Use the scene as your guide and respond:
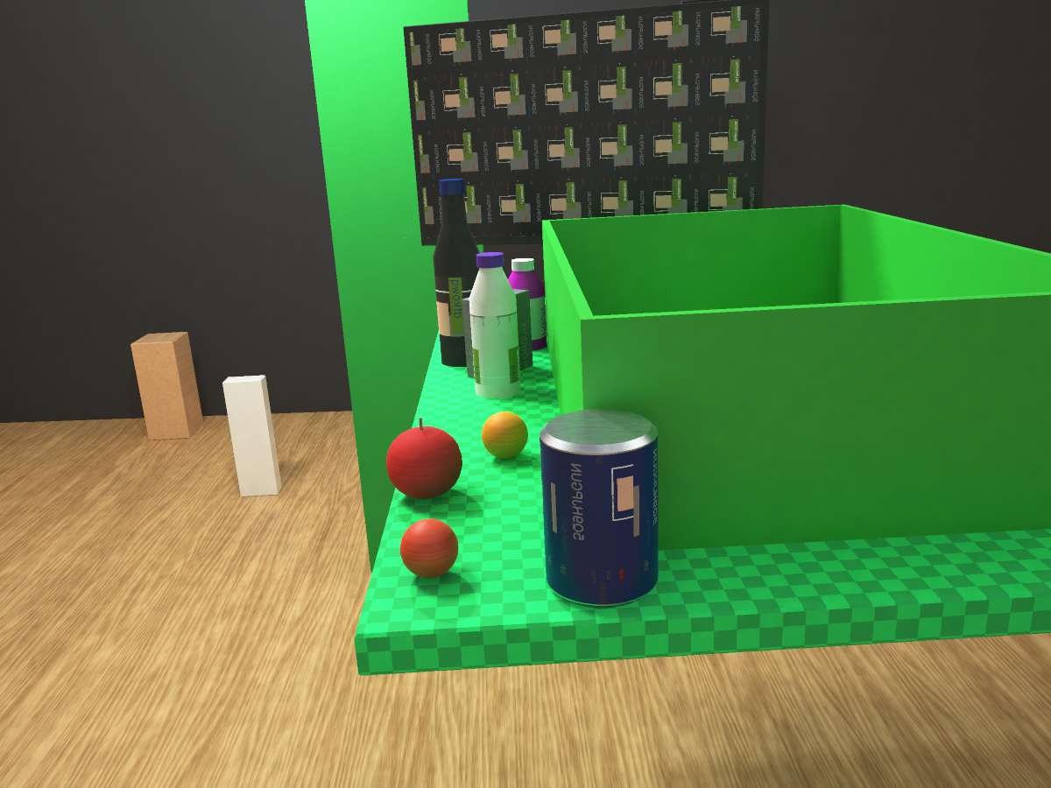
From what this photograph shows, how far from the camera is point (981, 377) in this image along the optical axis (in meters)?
0.577

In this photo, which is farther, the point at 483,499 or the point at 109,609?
the point at 109,609

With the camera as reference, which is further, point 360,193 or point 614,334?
point 360,193

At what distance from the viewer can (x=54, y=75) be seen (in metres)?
3.355

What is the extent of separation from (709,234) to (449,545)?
70.3cm

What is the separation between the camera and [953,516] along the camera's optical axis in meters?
0.607

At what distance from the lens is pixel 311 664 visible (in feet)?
6.449

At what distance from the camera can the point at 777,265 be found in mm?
1147

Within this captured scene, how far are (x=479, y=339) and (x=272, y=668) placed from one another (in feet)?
4.348

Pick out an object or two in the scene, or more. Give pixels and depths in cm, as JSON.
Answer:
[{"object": "bottle", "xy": [454, 271], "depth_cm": 106.2}]

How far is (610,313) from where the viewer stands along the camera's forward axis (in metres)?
1.161

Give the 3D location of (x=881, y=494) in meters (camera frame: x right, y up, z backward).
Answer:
(0.249, -0.070, -0.601)

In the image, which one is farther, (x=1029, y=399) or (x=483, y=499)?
(x=483, y=499)

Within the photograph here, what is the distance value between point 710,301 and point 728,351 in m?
0.611

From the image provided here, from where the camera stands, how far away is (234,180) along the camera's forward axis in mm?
3451

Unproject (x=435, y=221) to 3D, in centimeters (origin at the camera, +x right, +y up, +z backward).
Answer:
(-13.6, 26.1, -130.7)

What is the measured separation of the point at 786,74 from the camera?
3252 mm

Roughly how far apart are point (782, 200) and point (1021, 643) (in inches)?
78.07
